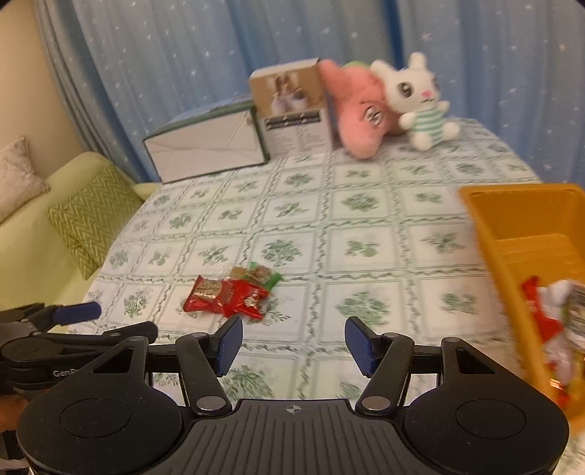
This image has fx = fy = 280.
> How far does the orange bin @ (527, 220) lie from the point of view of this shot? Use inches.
10.4 in
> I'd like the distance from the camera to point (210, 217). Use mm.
457 mm
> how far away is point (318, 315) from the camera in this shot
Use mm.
275 mm
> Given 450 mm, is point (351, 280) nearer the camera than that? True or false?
true
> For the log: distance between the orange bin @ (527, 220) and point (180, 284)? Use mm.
465 mm
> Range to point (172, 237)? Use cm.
44.2 cm
